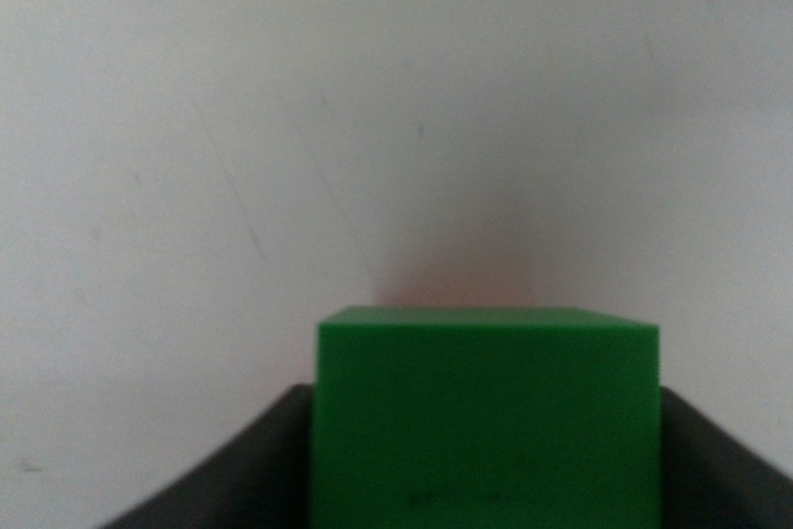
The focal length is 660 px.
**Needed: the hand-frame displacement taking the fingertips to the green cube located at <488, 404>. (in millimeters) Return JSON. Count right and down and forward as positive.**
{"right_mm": 1, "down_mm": -22, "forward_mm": -21}

